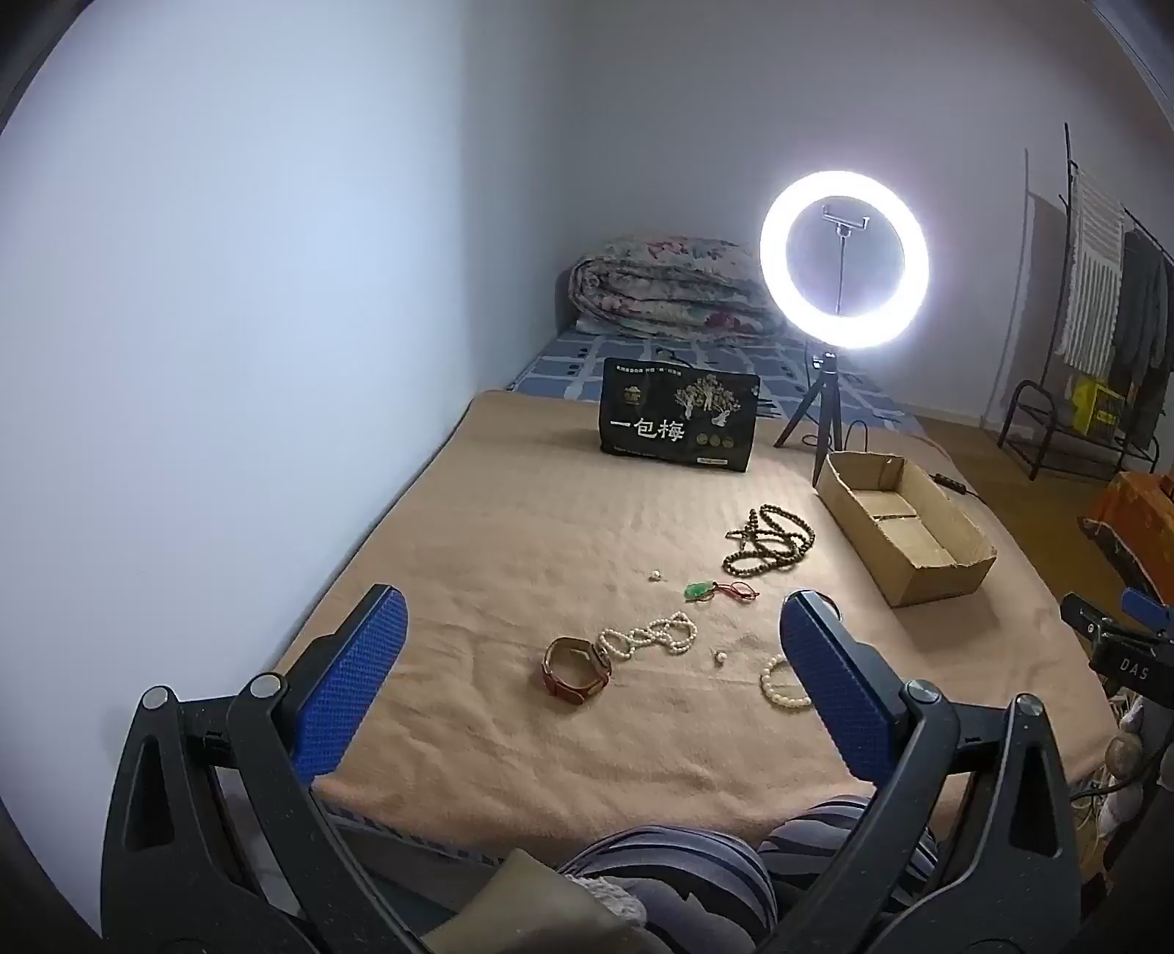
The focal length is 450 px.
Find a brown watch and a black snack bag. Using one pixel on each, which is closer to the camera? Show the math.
Brown watch: at (577, 693), depth ≈ 34.1 cm
Black snack bag: at (670, 412), depth ≈ 67.0 cm
Depths: 34.1 < 67.0
Closer to the camera: brown watch
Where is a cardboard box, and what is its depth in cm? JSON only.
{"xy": [923, 551], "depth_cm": 48.5}
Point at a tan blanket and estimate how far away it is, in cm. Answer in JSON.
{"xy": [527, 538], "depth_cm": 52.9}
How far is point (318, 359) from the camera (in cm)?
41.2
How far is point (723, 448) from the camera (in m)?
0.665
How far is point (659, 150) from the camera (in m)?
1.455
